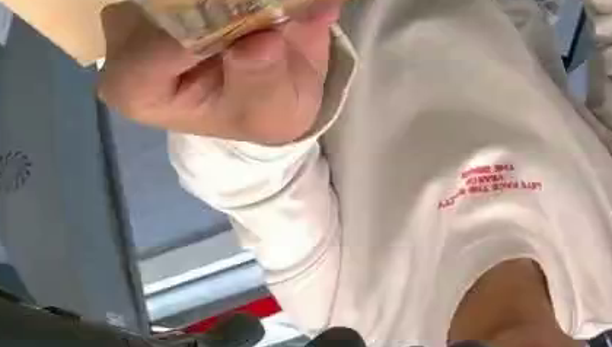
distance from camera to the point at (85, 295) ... 1.22 meters
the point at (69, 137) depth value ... 1.43 meters
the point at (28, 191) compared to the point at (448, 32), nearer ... The point at (448, 32)
